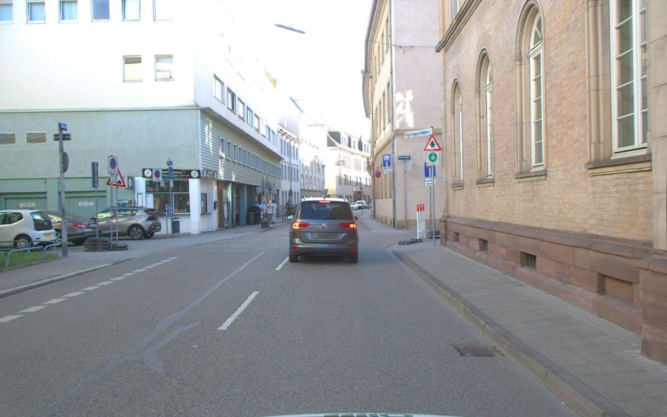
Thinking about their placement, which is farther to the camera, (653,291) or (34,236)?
(34,236)

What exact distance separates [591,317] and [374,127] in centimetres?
4026

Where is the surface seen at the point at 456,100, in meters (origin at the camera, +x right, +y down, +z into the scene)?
(3.41, -2.89, 16.26)

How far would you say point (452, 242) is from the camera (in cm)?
1649

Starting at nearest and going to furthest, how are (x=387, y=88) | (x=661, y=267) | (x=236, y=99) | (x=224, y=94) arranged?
(x=661, y=267) → (x=387, y=88) → (x=224, y=94) → (x=236, y=99)

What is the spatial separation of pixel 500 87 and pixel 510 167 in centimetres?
176

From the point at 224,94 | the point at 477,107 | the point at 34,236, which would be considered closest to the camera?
the point at 477,107

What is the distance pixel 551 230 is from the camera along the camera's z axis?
881 centimetres

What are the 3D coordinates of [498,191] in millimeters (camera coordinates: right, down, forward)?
(3346, -269, 11749)

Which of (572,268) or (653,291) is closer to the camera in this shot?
(653,291)

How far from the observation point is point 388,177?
34.3 meters

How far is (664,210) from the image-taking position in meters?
5.03

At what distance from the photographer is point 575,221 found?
7.90m

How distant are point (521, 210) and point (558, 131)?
7.05 ft

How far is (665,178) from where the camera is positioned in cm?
500

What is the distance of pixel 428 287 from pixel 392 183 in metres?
21.8

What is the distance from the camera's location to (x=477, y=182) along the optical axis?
13537 millimetres

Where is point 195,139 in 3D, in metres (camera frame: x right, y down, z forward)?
(-7.50, -3.29, 29.42)

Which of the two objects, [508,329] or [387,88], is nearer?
[508,329]

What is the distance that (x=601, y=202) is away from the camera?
710cm

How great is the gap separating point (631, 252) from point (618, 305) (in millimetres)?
650

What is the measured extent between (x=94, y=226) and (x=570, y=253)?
20.0 meters

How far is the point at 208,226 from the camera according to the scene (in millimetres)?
32935
